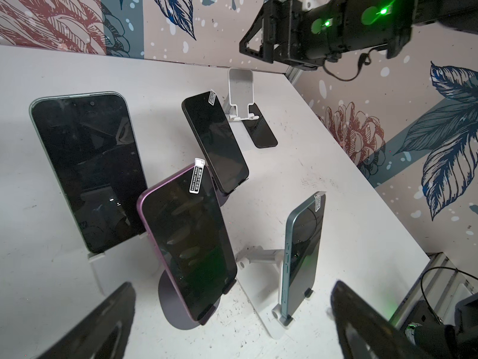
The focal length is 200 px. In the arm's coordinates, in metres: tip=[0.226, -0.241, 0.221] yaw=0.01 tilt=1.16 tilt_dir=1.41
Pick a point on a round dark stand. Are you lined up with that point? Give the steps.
Round dark stand: pixel (174, 309)
Where the gripper would land if lowered vertically: (166, 325)
Gap right in the picture ≈ 0.006 m
Gap up in the picture ≈ 0.016 m
Picture right, in the arm's axes = (cos(yaw), sin(yaw)) = (cos(0.01), sin(0.01)) = (1.000, 0.010)
Picture up, in the arm's axes = (-sin(yaw), cos(yaw)) = (-0.010, 1.000)
Move = gap right * picture right + gap up * picture up = 0.006 * (1.000, 0.010) + 0.016 * (-0.010, 1.000) = (0.006, 0.016) m
New position = tip + move = (0.226, -0.241) + (0.006, 0.016) = (0.232, -0.225) m
Distance to move = sqrt(0.006^2 + 0.016^2) = 0.017 m
Lined up (within 0.02 m)? 0.017 < 0.02, so yes
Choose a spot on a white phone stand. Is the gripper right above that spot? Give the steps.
White phone stand: pixel (240, 97)
Where the gripper would land if lowered vertically: (166, 325)
Gap right in the picture ≈ 0.071 m
Gap up in the picture ≈ 0.359 m
Picture right, in the arm's axes = (cos(yaw), sin(yaw)) = (cos(0.01), sin(0.01)) = (1.000, 0.010)
Picture up, in the arm's axes = (-sin(yaw), cos(yaw)) = (-0.010, 1.000)
Move = gap right * picture right + gap up * picture up = 0.071 * (1.000, 0.010) + 0.359 * (-0.010, 1.000) = (0.067, 0.360) m
New position = tip + move = (0.226, -0.241) + (0.067, 0.360) = (0.293, 0.119) m
Distance to move = sqrt(0.067^2 + 0.360^2) = 0.366 m
Lined up (within 0.02 m)? 0.366 >= 0.02, so no
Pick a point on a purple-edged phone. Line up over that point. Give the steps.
Purple-edged phone: pixel (180, 214)
Where the gripper would land if lowered vertically: (166, 325)
Gap right in the picture ≈ -0.020 m (measured parallel to the ground, though from here the point appears right of the landing spot)
Gap up in the picture ≈ 0.066 m
Picture right, in the arm's axes = (cos(yaw), sin(yaw)) = (cos(0.01), sin(0.01)) = (1.000, 0.010)
Picture up, in the arm's axes = (-sin(yaw), cos(yaw)) = (-0.010, 1.000)
Move = gap right * picture right + gap up * picture up = -0.020 * (1.000, 0.010) + 0.066 * (-0.010, 1.000) = (-0.021, 0.066) m
New position = tip + move = (0.226, -0.241) + (-0.021, 0.066) = (0.205, -0.175) m
Distance to move = sqrt((-0.021)^2 + 0.066^2) = 0.069 m
Lined up before the move (within 0.02 m)? 0.069 >= 0.02, so no
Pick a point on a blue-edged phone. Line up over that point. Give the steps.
Blue-edged phone: pixel (305, 217)
Where the gripper would land if lowered vertically: (166, 325)
Gap right in the picture ≈ 0.106 m
Gap up in the picture ≈ 0.078 m
Picture right, in the arm's axes = (cos(yaw), sin(yaw)) = (cos(0.01), sin(0.01)) = (1.000, 0.010)
Picture up, in the arm's axes = (-sin(yaw), cos(yaw)) = (-0.010, 1.000)
Move = gap right * picture right + gap up * picture up = 0.106 * (1.000, 0.010) + 0.078 * (-0.010, 1.000) = (0.105, 0.079) m
New position = tip + move = (0.226, -0.241) + (0.105, 0.079) = (0.331, -0.162) m
Distance to move = sqrt(0.105^2 + 0.079^2) = 0.131 m
Lined up before the move (within 0.02 m)? 0.131 >= 0.02, so no
